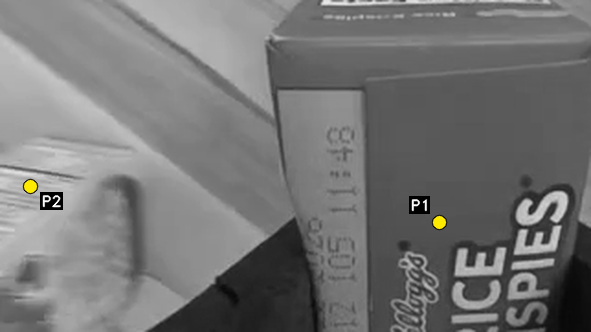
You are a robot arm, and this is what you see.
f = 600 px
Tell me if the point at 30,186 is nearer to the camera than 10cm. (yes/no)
No.
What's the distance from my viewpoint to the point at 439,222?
8.4cm.
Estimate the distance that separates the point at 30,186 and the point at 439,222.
17.1cm.
